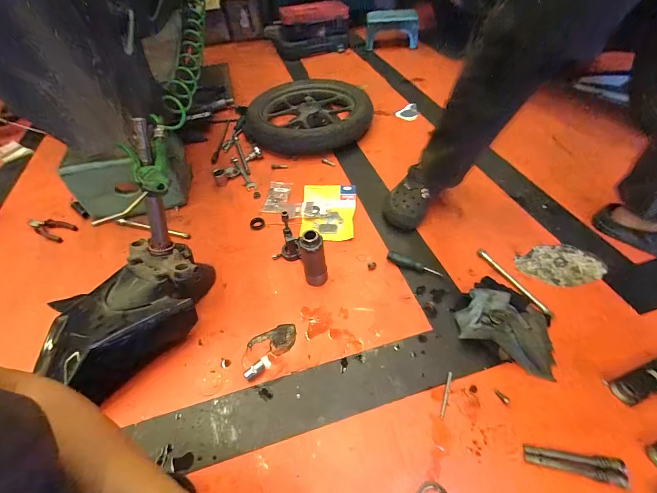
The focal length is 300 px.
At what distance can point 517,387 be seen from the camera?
21.15 inches

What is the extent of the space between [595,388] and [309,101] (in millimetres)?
1220

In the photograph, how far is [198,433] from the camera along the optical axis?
21.03 inches

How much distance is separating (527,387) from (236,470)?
0.522m

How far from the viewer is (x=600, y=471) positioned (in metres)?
0.459

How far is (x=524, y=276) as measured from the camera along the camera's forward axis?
70.8 centimetres

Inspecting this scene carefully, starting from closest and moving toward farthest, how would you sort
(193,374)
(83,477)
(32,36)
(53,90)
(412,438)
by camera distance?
(83,477)
(412,438)
(193,374)
(32,36)
(53,90)

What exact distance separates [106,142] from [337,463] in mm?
992

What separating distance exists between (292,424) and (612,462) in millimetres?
508

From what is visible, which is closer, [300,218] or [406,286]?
[406,286]

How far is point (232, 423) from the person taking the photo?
0.538 meters

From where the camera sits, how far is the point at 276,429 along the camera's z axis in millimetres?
528

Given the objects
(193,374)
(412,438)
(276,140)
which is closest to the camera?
(412,438)

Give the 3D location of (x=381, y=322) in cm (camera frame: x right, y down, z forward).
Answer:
(11.2, 16.1, 63.5)

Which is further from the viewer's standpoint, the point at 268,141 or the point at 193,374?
the point at 268,141

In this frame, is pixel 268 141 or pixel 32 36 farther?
pixel 268 141

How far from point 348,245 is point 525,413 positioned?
1.622 ft

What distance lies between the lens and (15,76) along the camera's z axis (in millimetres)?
745

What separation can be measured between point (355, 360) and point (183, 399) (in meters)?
0.336

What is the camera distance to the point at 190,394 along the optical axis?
57.3 cm

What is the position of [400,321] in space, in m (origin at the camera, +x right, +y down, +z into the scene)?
(0.152, 0.158, 0.634)

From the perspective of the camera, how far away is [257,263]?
2.568 ft

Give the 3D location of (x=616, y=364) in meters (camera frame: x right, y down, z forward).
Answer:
(0.553, 0.227, 0.577)
